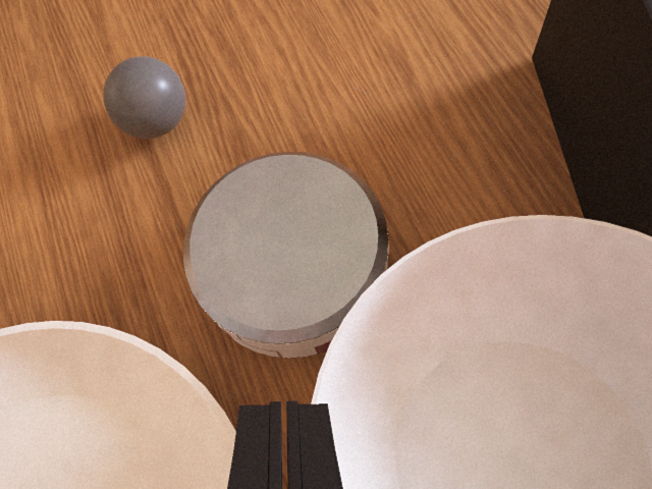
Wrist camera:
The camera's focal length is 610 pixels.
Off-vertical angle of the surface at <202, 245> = 90 deg
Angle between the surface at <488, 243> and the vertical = 5 deg
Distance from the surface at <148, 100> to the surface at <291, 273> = 11 centimetres
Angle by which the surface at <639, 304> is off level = 70 deg
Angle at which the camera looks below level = 67 deg
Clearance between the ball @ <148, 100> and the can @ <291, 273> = 5 centimetres
